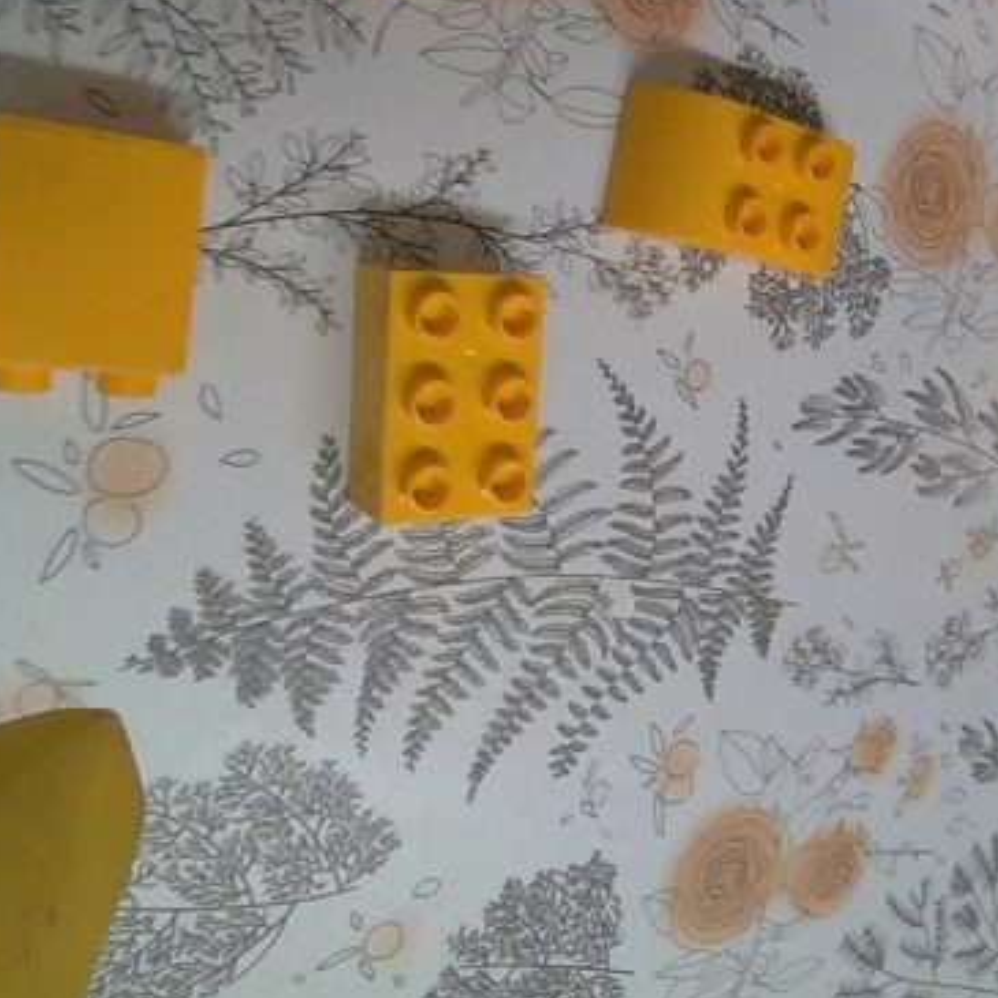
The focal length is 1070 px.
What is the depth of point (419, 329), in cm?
19.1
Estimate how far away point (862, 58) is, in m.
0.27
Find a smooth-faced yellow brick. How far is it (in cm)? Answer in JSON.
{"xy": [83, 244], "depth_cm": 16.6}
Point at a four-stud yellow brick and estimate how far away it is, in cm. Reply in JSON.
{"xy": [731, 176], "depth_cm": 22.9}
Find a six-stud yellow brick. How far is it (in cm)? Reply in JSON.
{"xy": [447, 395], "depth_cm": 19.6}
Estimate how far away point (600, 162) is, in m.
0.23
